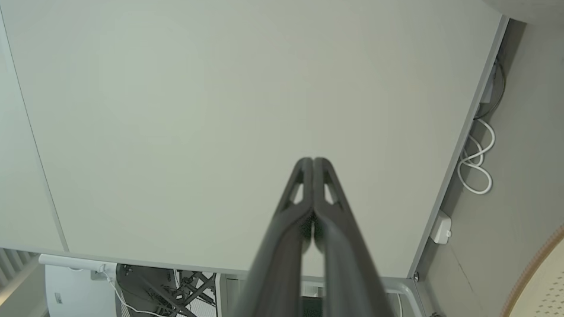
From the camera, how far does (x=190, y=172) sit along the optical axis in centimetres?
85.1

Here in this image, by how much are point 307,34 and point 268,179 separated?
40.3 centimetres

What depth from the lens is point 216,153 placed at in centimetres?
81.4

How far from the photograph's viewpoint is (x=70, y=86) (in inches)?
29.75

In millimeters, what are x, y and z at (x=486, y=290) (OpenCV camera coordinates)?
(517, 339, 681)

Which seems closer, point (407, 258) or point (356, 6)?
point (356, 6)

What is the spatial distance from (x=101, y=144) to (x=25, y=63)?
25.0 cm

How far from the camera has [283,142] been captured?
2.571 ft

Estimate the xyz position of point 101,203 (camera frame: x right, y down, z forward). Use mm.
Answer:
(-542, 135, 930)

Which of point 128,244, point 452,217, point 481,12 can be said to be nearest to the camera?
point 481,12

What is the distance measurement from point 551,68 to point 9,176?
4.708 feet

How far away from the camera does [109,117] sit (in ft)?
2.580

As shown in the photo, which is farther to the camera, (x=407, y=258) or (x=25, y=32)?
(x=407, y=258)

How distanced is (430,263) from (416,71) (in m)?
0.698

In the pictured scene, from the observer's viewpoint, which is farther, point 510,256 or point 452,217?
point 452,217

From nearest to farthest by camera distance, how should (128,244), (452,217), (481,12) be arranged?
(481,12) < (452,217) < (128,244)

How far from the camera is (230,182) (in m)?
0.857

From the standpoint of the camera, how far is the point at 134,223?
37.64 inches

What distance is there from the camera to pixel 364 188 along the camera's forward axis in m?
0.833

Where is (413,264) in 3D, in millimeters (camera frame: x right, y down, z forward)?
(451, 369, 965)

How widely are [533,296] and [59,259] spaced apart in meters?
1.397

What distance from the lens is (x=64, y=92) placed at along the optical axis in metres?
0.765

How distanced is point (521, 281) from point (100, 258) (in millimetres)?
1179
